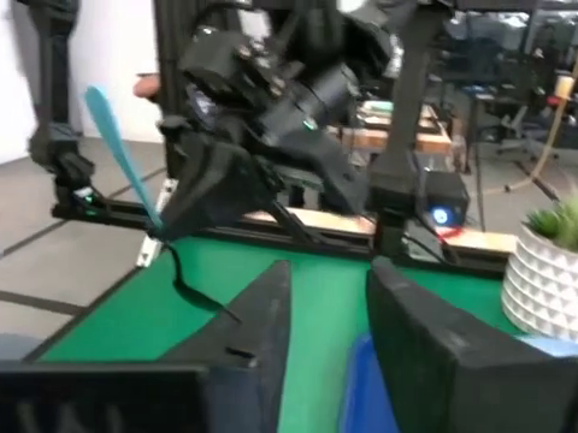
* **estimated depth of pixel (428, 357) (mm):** 67
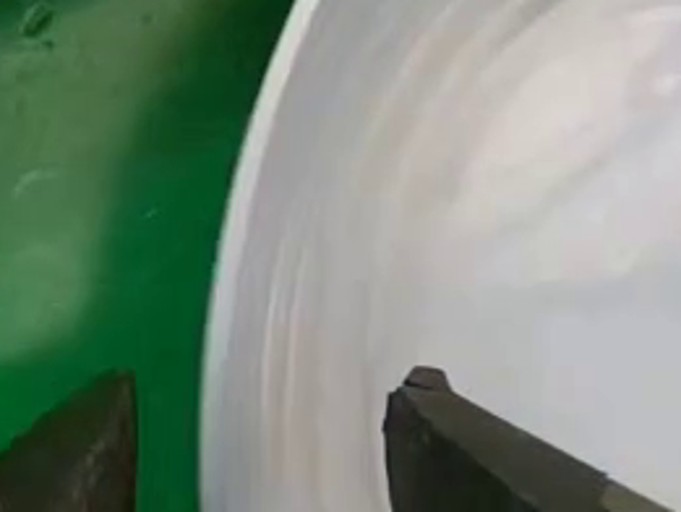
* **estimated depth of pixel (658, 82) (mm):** 158
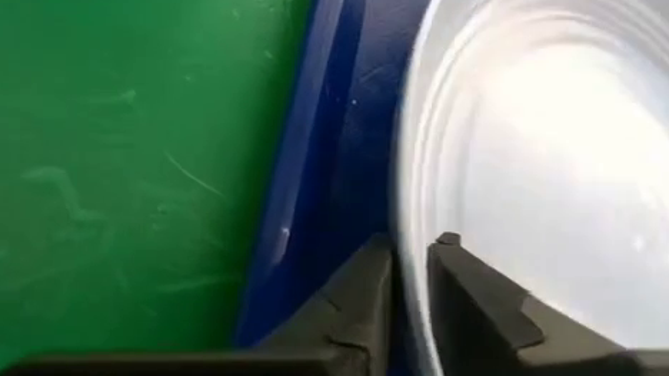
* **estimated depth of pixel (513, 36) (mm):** 158
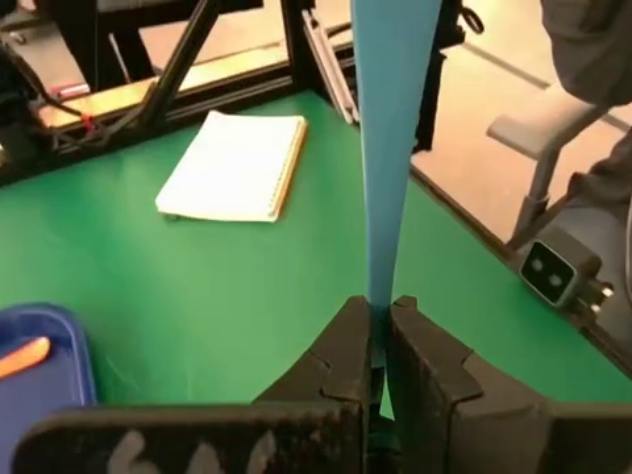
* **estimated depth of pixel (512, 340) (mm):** 313
